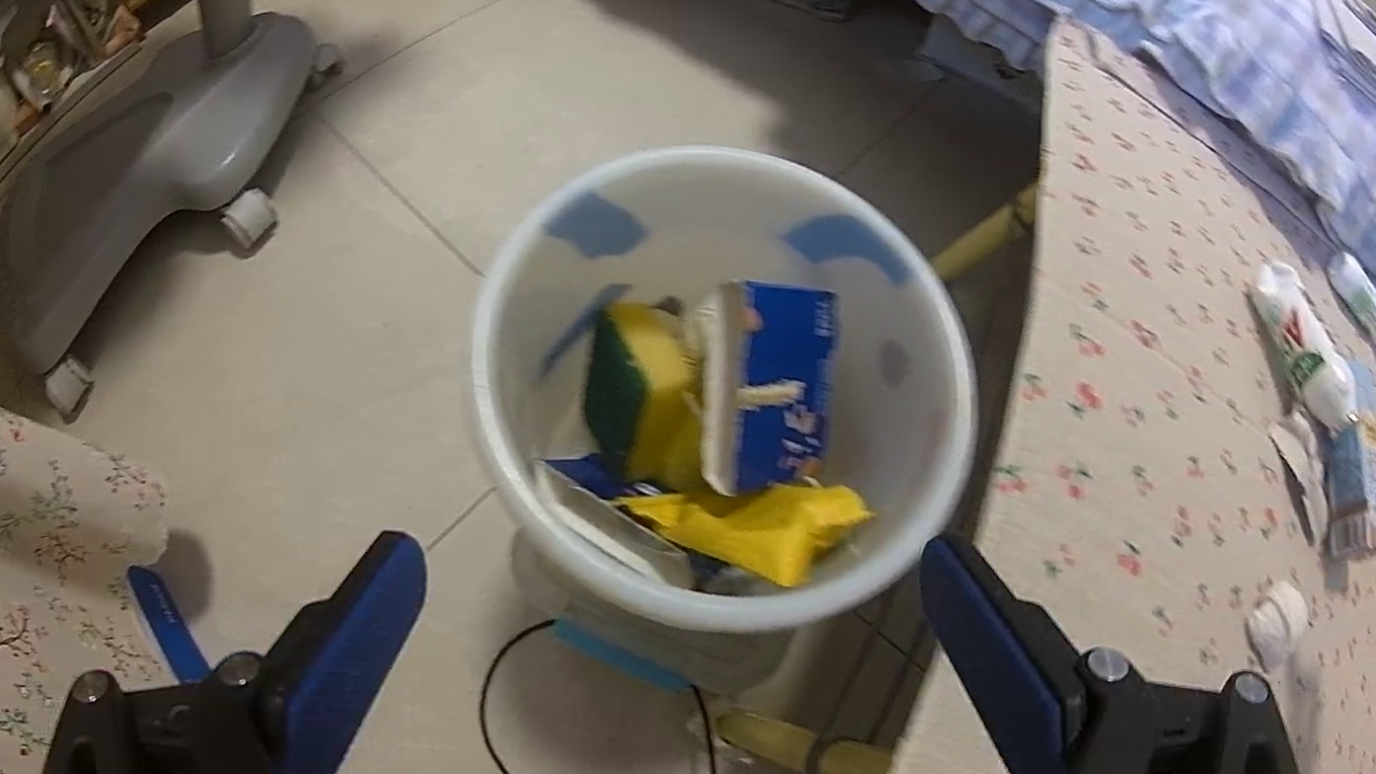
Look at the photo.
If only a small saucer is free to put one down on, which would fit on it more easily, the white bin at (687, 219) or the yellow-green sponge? the yellow-green sponge
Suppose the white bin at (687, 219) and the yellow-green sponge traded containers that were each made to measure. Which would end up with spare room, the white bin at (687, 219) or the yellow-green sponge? the yellow-green sponge
